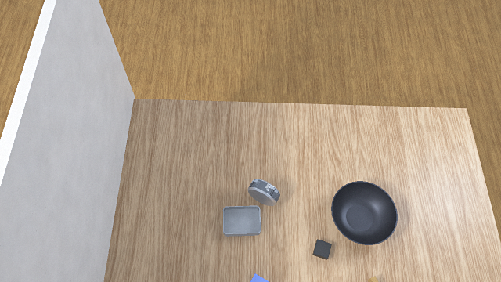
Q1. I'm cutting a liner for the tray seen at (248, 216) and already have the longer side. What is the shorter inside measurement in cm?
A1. 7.2

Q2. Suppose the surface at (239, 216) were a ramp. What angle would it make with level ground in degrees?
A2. 0

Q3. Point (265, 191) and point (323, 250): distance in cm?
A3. 21.3

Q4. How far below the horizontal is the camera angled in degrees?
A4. 63

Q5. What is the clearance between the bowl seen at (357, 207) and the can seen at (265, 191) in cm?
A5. 13.6

